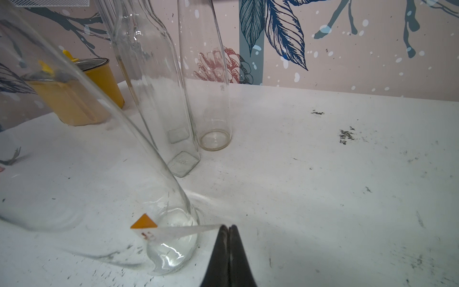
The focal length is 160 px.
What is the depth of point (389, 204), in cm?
21.5
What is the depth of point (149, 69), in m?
0.181
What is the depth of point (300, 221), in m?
0.207
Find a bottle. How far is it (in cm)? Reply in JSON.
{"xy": [142, 42], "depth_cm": 16.9}
